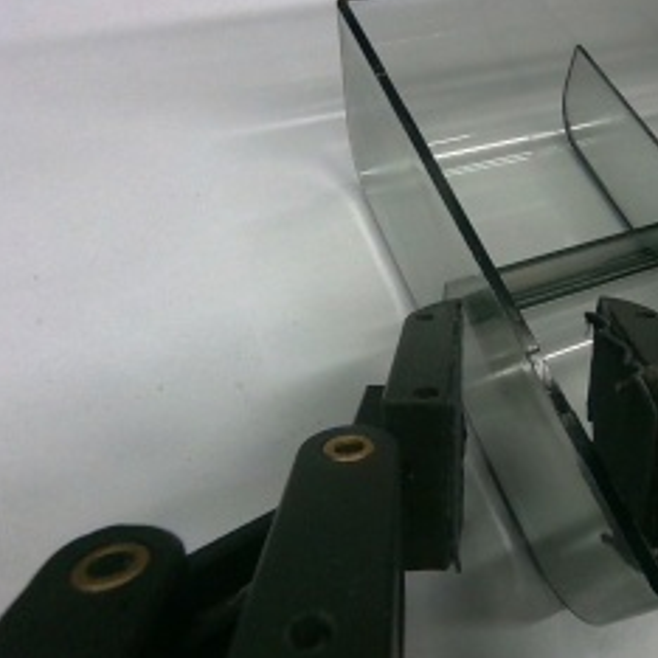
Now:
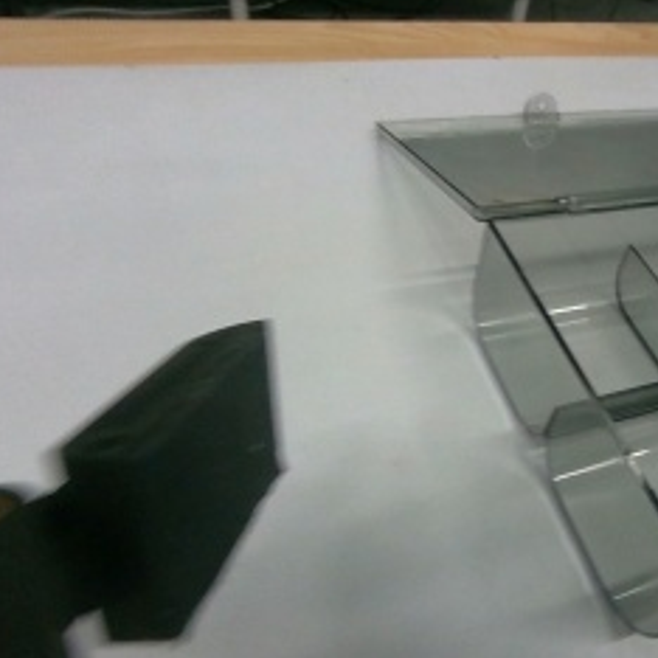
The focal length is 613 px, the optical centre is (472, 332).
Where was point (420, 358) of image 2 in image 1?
[280, 228]
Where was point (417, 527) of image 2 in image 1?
[258, 470]
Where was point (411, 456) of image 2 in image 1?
[257, 368]
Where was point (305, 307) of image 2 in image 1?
[116, 167]
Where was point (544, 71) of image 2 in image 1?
out of view
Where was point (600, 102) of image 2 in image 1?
out of view
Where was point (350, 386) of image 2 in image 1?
[173, 274]
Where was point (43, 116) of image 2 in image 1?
out of view
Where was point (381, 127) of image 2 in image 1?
out of view
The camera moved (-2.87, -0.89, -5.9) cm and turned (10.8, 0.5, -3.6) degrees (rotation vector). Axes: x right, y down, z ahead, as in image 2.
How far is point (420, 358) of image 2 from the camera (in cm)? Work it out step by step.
In image 1: (280, 228)
Lens distortion: small
Corrected for the turn = (280, 228) rotated by (-10.8, -0.5, 3.6) degrees = (280, 333)
Shift in x = 280 - 420 = -140 px
Pixels from centre = 280 - 472 = -192 px
Depth = (focal length * move right - pixels from centre * move ahead) / shift = (613 * (-2.87) - (-192) * (-5.9)) / (-140) = (-1759.31 - 1132.8) / (-140) = -2892.11 / (-140) = 20.7 cm
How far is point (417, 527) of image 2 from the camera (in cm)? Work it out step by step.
In image 1: (258, 470)
Lens distortion: small
Corrected for the turn = (258, 470) rotated by (-10.8, -0.5, 3.6) degrees = (226, 584)
Shift in x = 226 - 417 = -191 px
Pixels from centre = 226 - 472 = -246 px
Depth = (focal length * move right - pixels from centre * move ahead) / shift = (613 * (-2.87) - (-246) * (-5.9)) / (-191) = (-1759.31 - 1451.4) / (-191) = -3210.71 / (-191) = 16.8 cm
